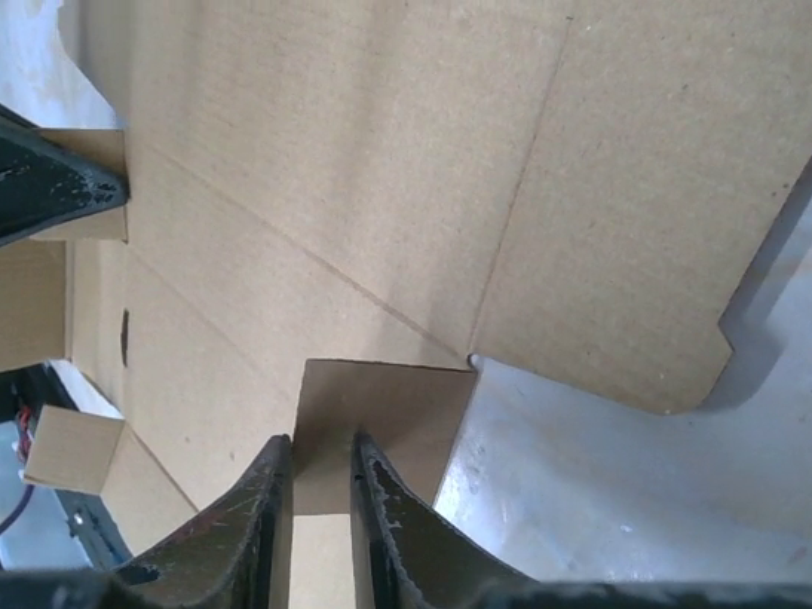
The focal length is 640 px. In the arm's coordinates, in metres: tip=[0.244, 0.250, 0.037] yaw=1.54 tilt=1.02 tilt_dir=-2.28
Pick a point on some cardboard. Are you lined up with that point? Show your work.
Cardboard: pixel (444, 178)
Going straight down, the gripper lands at: (324, 449)
Error right in the picture ≈ 0.012 m
Error up in the picture ≈ 0.060 m
Picture right, in the arm's axes = (cos(yaw), sin(yaw)) = (cos(1.54), sin(1.54)) = (0.031, 1.000)
Picture up, in the arm's axes = (-sin(yaw), cos(yaw)) = (-1.000, 0.031)
Move = error right × picture right + error up × picture up = 0.012 × (0.031, 1.000) + 0.060 × (-1.000, 0.031) = (-0.060, 0.014) m
Target = tip + move = (0.244, 0.250) + (-0.060, 0.014) = (0.184, 0.264) m
Length of the move = √((-0.060)² + 0.014²) = 0.062 m
Lined up (within 0.02 m)? 0.062 ≥ 0.02, so no
